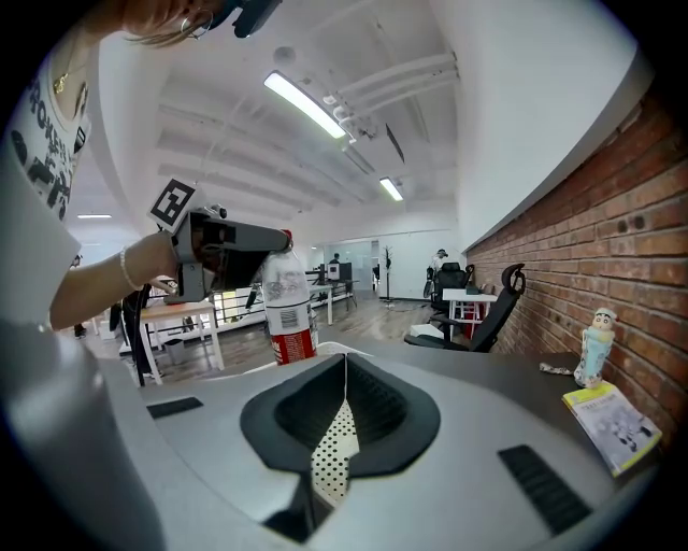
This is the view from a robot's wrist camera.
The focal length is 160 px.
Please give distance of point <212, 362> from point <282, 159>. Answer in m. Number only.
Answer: 4.06
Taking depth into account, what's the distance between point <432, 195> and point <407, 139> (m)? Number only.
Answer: 2.52
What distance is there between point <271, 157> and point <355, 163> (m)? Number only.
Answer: 2.07
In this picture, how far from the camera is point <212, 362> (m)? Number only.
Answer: 1.64
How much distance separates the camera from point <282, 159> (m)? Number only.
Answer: 3.10
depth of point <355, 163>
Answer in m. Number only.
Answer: 2.36
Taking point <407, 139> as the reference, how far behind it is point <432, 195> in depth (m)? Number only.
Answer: 2.02
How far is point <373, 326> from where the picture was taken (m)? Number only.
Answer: 2.93
